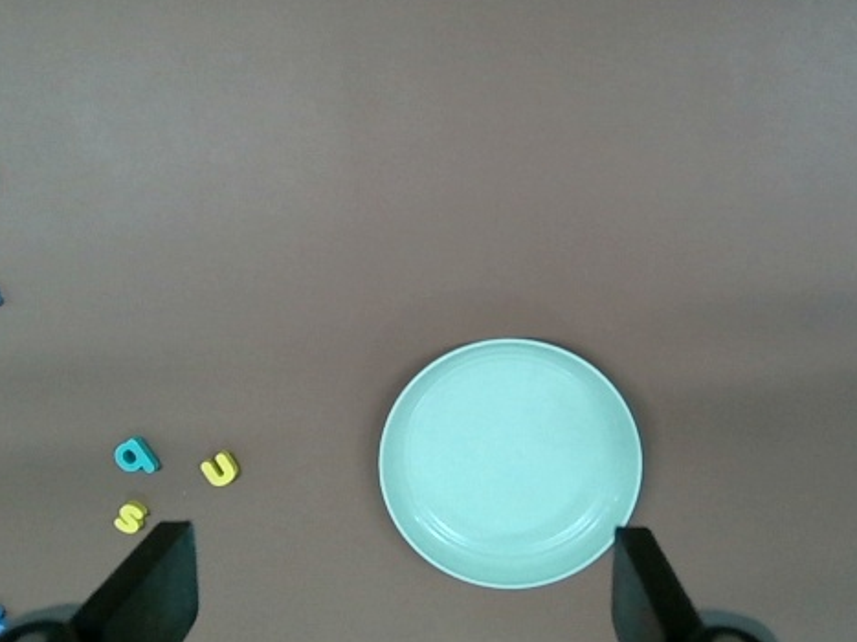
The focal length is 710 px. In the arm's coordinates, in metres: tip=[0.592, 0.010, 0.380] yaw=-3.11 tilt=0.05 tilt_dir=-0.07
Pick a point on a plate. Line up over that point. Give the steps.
Plate: pixel (512, 441)
Spot straight below the gripper: (465, 306)
Offset right in the picture: about 0.035 m
Offset up in the picture: about -0.107 m
Picture right, in the arm's axes = (cos(yaw), sin(yaw)) = (cos(-3.11), sin(-3.11)) = (-1.000, -0.032)
Picture up, in the arm's axes = (-sin(yaw), cos(yaw)) = (0.032, -1.000)
Move = offset right * picture right + offset up * picture up = 0.035 * (-1.000, -0.032) + (-0.107) * (0.032, -1.000) = (-0.038, 0.106) m
Target = tip + move = (0.592, 0.010) + (-0.038, 0.106) = (0.554, 0.116) m
Distance to move = sqrt((-0.038)^2 + 0.106^2) = 0.113 m
Lined up before moving (within 0.02 m)? 0.113 >= 0.02, so no
